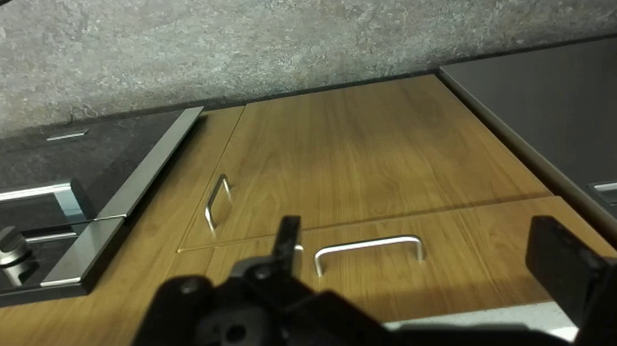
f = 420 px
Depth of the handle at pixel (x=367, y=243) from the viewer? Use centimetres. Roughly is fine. 41cm
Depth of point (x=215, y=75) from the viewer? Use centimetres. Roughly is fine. 111cm
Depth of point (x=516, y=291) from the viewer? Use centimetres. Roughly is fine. 34cm
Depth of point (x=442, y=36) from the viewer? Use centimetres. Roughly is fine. 101cm
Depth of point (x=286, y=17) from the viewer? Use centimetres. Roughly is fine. 103cm
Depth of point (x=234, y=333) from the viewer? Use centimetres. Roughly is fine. 12cm
